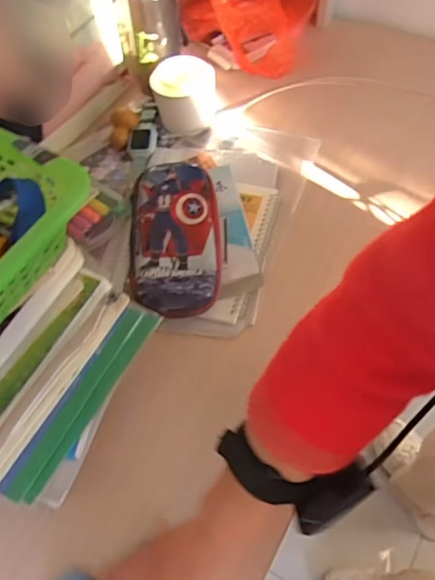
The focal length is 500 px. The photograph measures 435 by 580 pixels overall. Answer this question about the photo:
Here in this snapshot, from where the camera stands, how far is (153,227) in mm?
618

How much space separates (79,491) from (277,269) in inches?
12.77

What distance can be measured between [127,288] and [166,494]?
0.224 meters

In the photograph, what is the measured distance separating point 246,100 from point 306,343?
1.976 feet

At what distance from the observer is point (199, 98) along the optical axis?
0.767 meters

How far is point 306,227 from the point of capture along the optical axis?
662 millimetres

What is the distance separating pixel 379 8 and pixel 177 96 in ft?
1.474

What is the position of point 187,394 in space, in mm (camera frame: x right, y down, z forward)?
(-34, 116, 566)

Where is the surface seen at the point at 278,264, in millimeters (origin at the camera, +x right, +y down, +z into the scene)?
(75, -32, 622)

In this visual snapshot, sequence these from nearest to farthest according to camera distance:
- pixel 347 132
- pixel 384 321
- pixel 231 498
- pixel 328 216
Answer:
1. pixel 384 321
2. pixel 231 498
3. pixel 328 216
4. pixel 347 132

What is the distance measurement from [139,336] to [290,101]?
493 millimetres

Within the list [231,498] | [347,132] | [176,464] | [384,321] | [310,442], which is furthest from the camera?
[347,132]

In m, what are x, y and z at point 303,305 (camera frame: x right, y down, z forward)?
(0.100, 0.017, 0.587)

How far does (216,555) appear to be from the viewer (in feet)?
1.299

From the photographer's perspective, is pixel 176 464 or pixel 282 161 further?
pixel 282 161

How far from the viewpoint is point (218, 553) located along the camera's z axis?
1.298ft

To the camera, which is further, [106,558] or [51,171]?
[106,558]

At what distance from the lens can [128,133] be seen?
0.749 meters

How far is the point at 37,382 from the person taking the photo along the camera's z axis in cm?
43.6

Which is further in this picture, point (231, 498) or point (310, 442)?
point (231, 498)

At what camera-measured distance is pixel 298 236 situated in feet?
2.145

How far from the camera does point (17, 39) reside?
1.929 feet

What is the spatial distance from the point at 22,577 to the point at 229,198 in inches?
18.94
